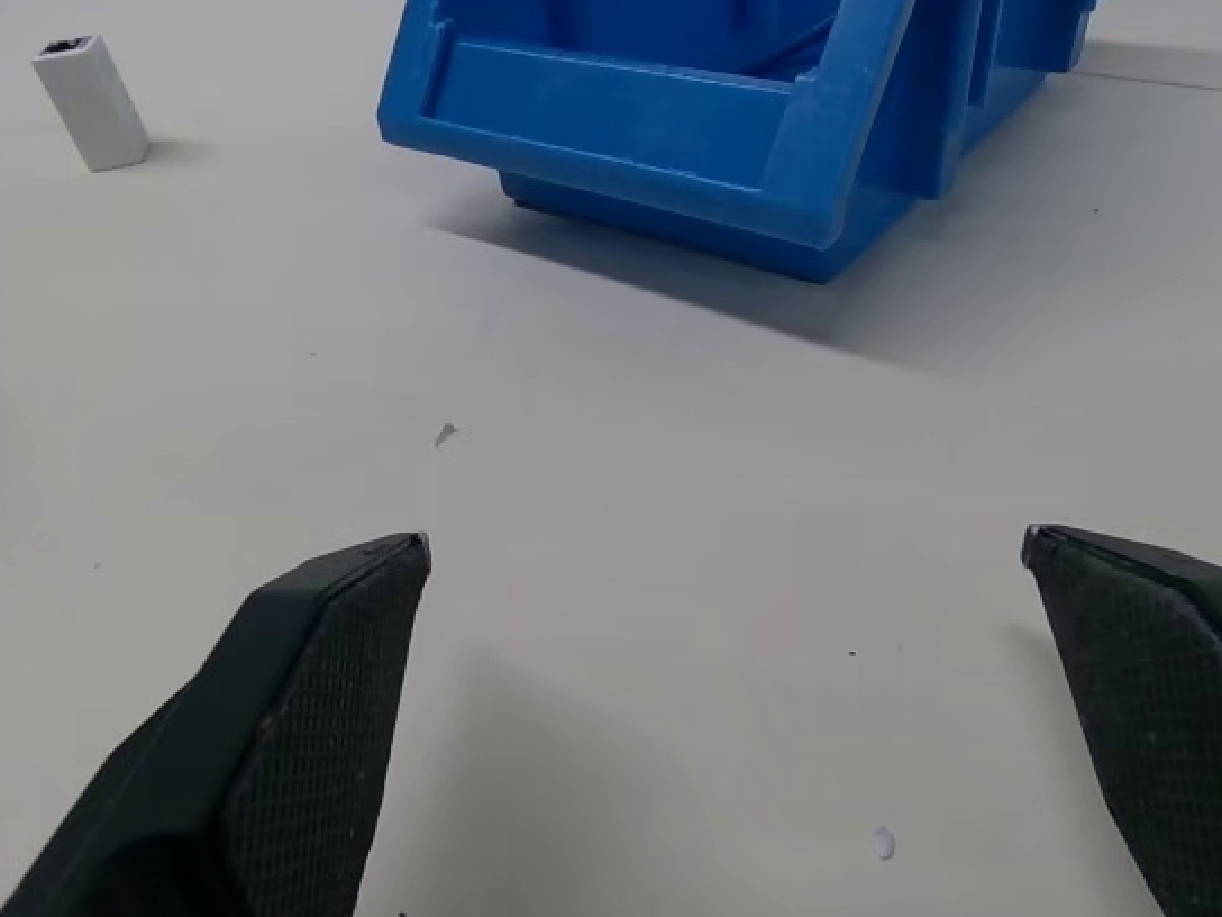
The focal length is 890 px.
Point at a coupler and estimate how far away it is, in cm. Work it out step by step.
Location: (93, 104)
Opposite edges: (61, 119), (123, 89)
Size in the image = √((123 − 61)² + (119 − 89)²) = 69 px
Actual size ≈ 2.0 cm
Depth = focal length × actual size / size in the image = 890 × 2.0 / 69 = 25.8 cm
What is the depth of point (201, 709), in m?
0.06
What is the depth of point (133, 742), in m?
0.06
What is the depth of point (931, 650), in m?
0.12
